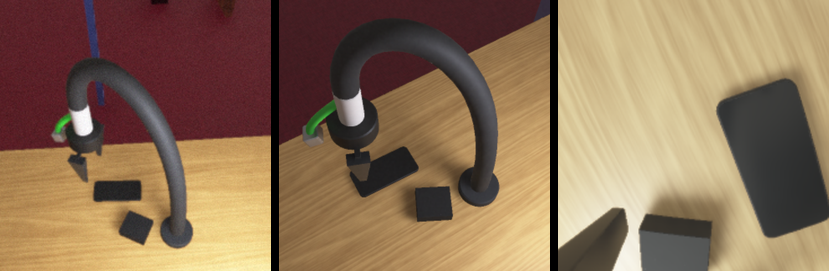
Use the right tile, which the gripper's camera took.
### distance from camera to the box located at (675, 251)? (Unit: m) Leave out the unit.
0.278

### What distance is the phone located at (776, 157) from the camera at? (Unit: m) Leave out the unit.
0.259

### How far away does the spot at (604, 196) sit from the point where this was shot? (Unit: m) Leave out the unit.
0.301

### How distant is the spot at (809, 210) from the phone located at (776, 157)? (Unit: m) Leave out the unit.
0.066

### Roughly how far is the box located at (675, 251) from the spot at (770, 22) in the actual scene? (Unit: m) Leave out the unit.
0.221

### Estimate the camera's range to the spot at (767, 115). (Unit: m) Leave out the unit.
0.249

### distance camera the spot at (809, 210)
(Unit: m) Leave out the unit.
0.272

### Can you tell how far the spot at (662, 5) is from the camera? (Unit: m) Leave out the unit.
0.239

